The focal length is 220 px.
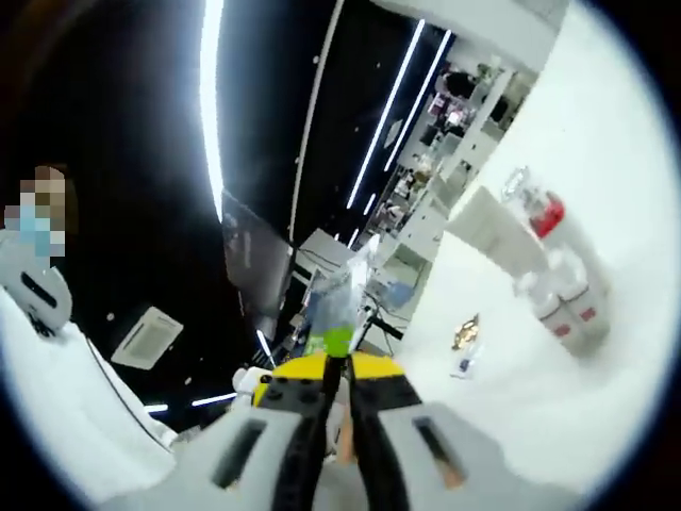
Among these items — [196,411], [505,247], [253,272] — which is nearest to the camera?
[505,247]

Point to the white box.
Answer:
[493, 228]

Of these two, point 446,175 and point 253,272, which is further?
point 446,175

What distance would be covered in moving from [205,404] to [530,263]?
6096mm

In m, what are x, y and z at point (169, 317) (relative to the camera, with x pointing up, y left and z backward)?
(-0.777, 2.083, -2.101)

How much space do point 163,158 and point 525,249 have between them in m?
2.24

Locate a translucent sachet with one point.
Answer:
(335, 303)

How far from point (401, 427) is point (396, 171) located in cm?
625.5

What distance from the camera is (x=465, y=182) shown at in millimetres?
3440

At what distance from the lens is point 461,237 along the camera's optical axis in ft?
0.62

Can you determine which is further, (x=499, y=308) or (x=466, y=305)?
(x=466, y=305)

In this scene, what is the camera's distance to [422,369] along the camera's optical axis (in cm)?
40.9

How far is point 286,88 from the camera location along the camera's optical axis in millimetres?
1983

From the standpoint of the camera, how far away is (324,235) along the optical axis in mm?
5639

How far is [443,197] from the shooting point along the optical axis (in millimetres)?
1823

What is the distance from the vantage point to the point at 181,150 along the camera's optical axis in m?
1.48

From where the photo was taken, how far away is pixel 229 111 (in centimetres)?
164.5

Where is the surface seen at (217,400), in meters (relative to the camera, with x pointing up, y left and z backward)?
(-3.453, 2.856, -3.874)

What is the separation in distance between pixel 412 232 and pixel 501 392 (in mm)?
2881
